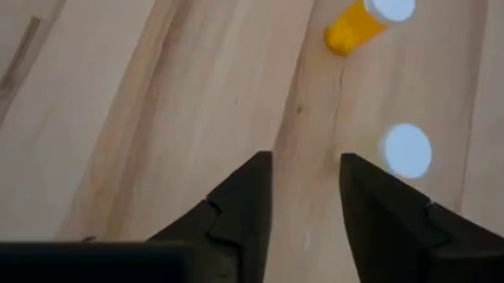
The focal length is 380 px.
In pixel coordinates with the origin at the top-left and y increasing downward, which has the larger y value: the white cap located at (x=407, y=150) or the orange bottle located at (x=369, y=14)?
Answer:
the white cap
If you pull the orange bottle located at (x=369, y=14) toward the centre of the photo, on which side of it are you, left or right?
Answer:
left
